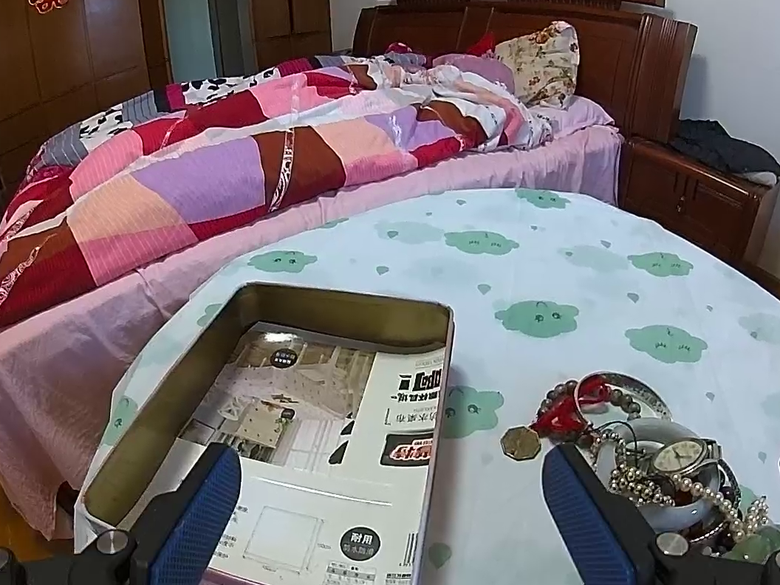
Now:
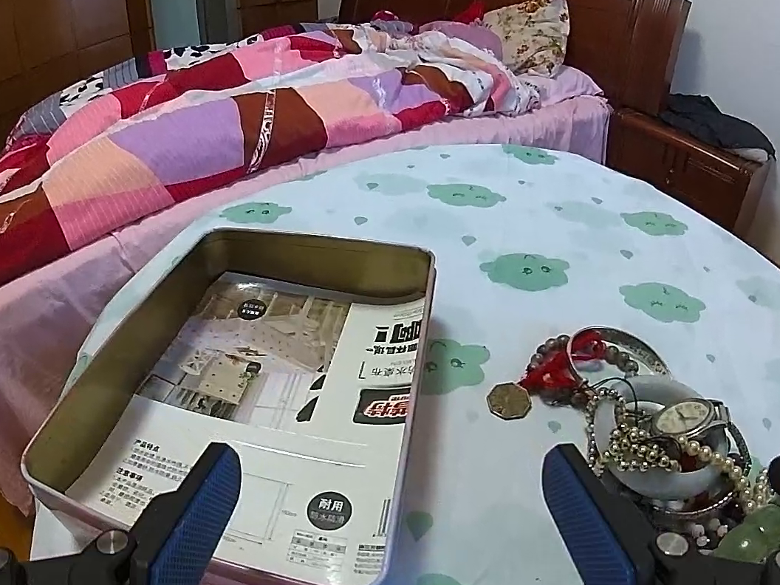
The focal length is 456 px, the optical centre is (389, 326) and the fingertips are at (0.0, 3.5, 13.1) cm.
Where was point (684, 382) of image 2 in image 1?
[682, 422]
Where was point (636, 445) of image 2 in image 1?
[633, 484]
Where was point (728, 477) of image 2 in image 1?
[719, 509]
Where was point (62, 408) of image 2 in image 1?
[117, 451]
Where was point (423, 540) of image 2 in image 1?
[443, 568]
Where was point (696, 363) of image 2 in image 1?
[696, 402]
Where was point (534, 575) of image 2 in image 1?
out of view
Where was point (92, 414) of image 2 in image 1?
[140, 456]
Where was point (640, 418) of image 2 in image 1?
[639, 456]
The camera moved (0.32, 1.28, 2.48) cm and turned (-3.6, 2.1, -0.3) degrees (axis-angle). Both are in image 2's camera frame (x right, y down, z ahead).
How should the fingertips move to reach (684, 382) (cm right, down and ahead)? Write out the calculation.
Same point in image 1: (682, 422)
Lens distortion: too large to triangulate
Depth: about 23.6 cm
Right of the camera: about 18.1 cm
Down from the camera: about 3.4 cm
From the fingertips = (right, down, depth) - fingertips = (18.1, 3.4, 23.6) - (0.0, 3.5, 13.1) = (18.1, -0.1, 10.5) cm
If I closed now, would that point be between the fingertips? no
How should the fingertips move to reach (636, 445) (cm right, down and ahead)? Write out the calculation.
Same point in image 1: (633, 484)
Lens distortion: too large to triangulate
Depth: about 17.0 cm
Right of the camera: about 10.6 cm
Down from the camera: about 5.1 cm
From the fingertips = (right, down, depth) - fingertips = (10.6, 5.1, 17.0) - (0.0, 3.5, 13.1) = (10.6, 1.6, 3.9) cm
If I closed now, would that point be between the fingertips? no
